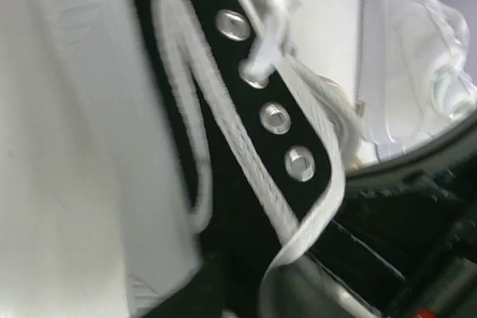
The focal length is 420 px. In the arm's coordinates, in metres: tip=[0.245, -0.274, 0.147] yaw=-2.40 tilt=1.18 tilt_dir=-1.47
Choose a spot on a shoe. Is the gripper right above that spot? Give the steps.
Shoe: at (416, 91)
Going straight down, the gripper lands at: (54, 240)
Offset right in the image: about 0.396 m
Offset up in the image: about 0.143 m
Image right, in the arm's axes = (cos(yaw), sin(yaw)) = (cos(-2.40), sin(-2.40)) = (-0.737, -0.675)
Image up, in the arm's axes = (-sin(yaw), cos(yaw)) = (0.675, -0.737)
Move = offset right * image right + offset up * image up = 0.396 * (-0.737, -0.675) + 0.143 * (0.675, -0.737) = (-0.195, -0.373) m
New position = tip + move = (0.245, -0.274) + (-0.195, -0.373) = (0.050, -0.647) m
Length of the move = sqrt((-0.195)^2 + (-0.373)^2) = 0.421 m
Lined up (within 0.02 m)? 0.421 >= 0.02, so no
